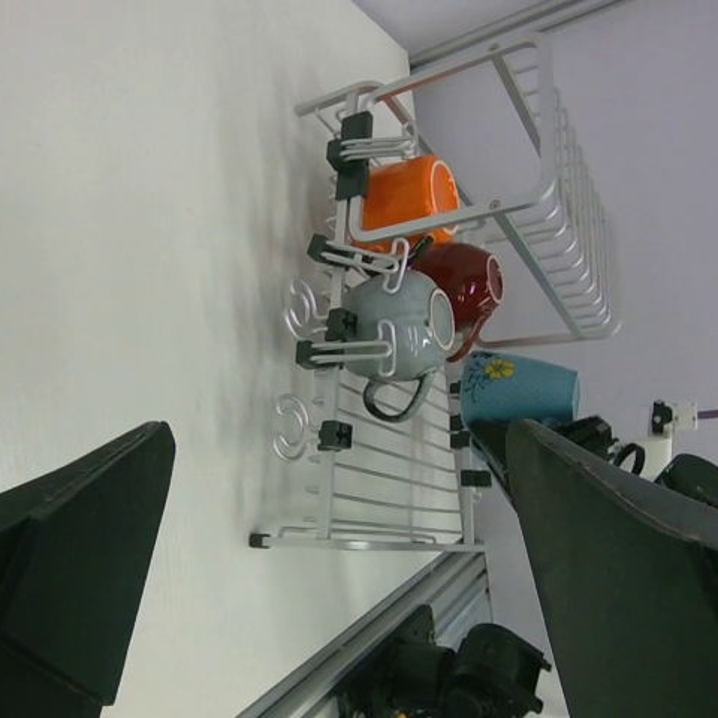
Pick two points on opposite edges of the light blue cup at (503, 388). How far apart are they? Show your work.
Real size ≈ 10.8 cm
Endpoints: (461, 388), (578, 388)
Size in the image = 578 - 461 = 117 px
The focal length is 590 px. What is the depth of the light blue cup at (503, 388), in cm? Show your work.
Depth = focal length · real size / size in the image = 590 · 10.8 / 117 = 54.5 cm
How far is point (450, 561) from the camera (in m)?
0.787
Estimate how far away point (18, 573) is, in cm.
8.0
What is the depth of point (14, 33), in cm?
34.2
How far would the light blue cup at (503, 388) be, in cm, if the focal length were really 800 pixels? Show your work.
Depth = focal length · real size / size in the image = 800 · 10.8 / 117 = 73.8 cm
